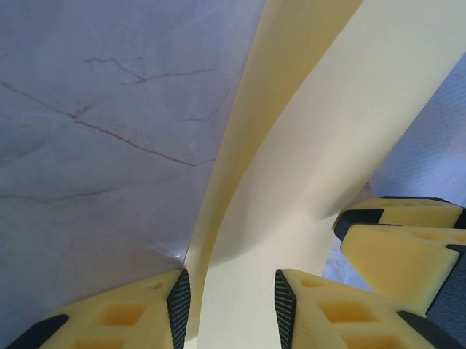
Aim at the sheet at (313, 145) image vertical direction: up
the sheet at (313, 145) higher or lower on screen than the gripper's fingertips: higher
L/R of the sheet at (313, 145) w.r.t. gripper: right
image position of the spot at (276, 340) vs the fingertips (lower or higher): lower
